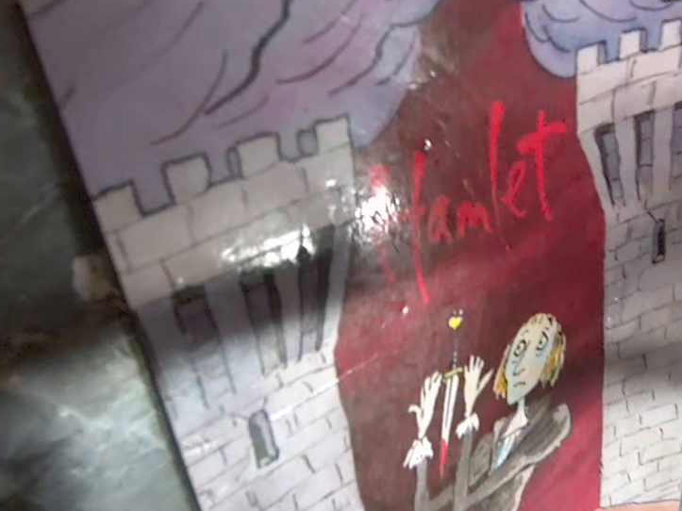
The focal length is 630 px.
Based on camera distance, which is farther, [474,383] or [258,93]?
[474,383]

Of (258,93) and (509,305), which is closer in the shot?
(258,93)

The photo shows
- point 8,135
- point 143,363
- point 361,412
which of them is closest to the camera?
point 8,135

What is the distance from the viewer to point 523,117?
121 mm

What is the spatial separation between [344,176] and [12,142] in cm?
4.8

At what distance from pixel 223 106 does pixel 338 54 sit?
0.020 meters

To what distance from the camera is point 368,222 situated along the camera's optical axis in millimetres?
115

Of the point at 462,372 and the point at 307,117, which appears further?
the point at 462,372

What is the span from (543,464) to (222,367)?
3.83 inches

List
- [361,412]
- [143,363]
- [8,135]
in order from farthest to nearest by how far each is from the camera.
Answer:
[361,412] → [143,363] → [8,135]

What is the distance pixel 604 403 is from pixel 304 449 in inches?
3.44

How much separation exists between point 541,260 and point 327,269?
53 mm

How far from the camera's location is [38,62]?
8.7 centimetres

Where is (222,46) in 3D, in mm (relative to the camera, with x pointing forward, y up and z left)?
(92, 28, 16)

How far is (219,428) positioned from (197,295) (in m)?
0.024

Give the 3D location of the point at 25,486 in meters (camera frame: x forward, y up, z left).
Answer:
(0.108, -0.033, 0.047)

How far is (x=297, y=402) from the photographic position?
12.2 centimetres

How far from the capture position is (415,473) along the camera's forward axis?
145 millimetres

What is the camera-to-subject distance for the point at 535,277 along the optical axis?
140 millimetres

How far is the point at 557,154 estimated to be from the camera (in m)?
0.129

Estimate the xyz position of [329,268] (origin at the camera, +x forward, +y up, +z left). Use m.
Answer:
(0.115, -0.002, 0.001)

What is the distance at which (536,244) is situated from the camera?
0.136m

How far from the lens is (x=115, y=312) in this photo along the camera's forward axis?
105 mm
